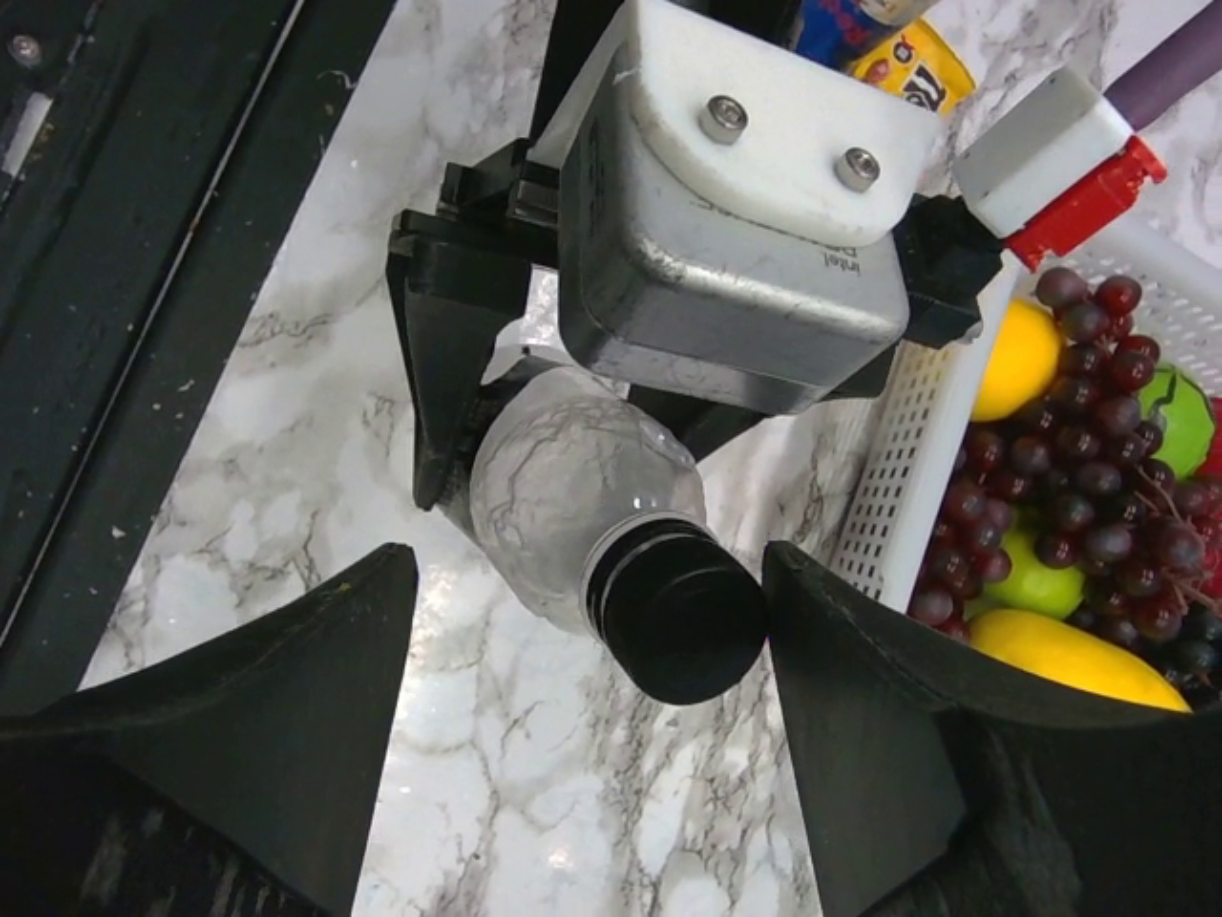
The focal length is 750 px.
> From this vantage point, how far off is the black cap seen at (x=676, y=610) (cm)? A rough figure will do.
13
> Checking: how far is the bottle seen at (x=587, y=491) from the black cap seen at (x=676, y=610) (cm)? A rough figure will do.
4
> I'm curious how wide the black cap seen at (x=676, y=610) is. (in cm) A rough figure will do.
3
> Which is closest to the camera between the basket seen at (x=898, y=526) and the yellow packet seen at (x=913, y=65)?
basket
